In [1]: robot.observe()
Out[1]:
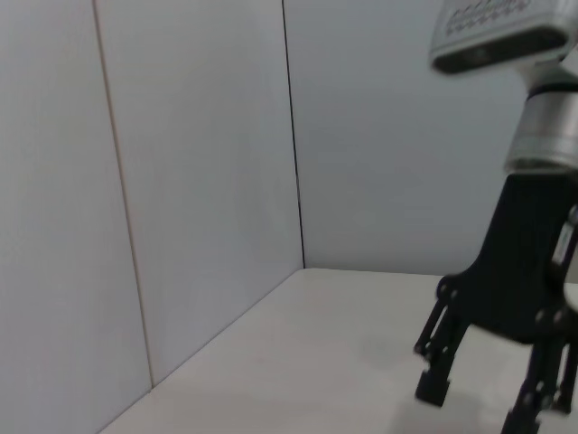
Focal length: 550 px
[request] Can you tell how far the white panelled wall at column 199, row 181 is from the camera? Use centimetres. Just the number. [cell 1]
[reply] 60.4
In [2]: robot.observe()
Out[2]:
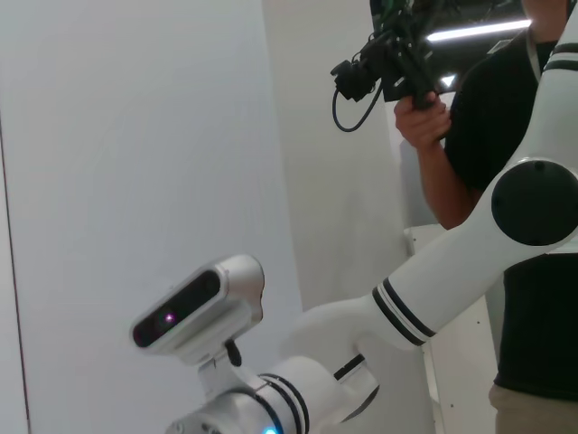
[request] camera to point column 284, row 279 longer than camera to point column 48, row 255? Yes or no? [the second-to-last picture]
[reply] yes
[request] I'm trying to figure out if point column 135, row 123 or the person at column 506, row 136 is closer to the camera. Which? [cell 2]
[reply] point column 135, row 123
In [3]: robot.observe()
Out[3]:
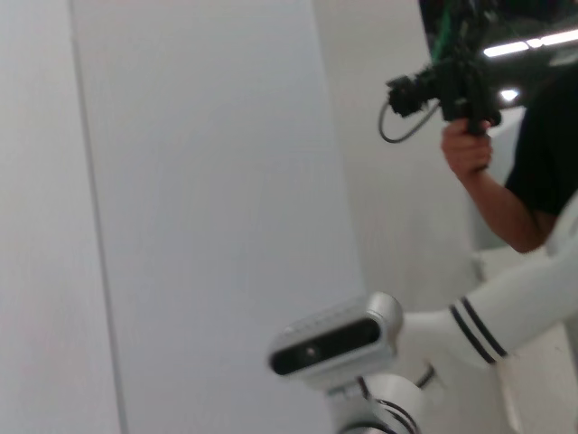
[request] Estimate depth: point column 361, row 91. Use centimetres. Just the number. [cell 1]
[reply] 79.7
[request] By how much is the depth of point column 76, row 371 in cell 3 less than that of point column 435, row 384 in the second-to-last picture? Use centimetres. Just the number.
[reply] 98.5
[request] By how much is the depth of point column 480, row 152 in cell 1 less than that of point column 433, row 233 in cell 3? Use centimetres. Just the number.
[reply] 102.7
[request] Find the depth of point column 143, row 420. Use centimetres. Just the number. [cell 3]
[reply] 80.7
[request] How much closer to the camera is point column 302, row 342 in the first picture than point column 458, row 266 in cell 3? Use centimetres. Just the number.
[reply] 114.6
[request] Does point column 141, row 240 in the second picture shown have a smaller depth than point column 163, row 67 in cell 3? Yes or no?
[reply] yes
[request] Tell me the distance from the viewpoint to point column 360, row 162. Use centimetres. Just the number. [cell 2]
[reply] 178.1
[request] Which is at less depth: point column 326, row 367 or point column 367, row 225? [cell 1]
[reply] point column 326, row 367
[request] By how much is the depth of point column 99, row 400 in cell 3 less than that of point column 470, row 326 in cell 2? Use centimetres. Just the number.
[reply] 93.4
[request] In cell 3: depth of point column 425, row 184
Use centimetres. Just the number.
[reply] 182.1
